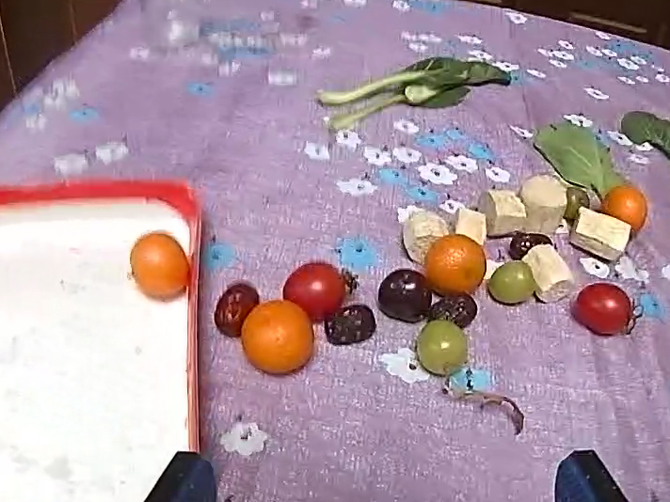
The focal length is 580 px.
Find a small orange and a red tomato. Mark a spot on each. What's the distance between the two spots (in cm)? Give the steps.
Small orange: pixel (159, 263), depth ≈ 28.6 cm
Red tomato: pixel (603, 305), depth ≈ 31.7 cm
Difference in the image plane ≈ 24.4 cm
Depth difference = 31.7 - 28.6 = 3.1 cm
Total distance = sqrt(difference in the image plane^2 + depth difference^2) = sqrt(24.4^2 + 3.1^2) = 24.6 cm
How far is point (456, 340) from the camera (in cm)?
28.9
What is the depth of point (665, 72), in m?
0.653
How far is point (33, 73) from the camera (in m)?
1.289
